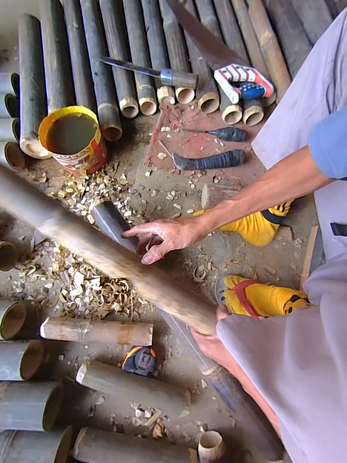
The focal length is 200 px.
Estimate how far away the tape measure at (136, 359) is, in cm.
48.6
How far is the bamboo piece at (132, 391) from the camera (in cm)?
46.5
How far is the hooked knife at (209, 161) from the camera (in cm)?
60.3
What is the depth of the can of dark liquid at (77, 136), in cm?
58.3
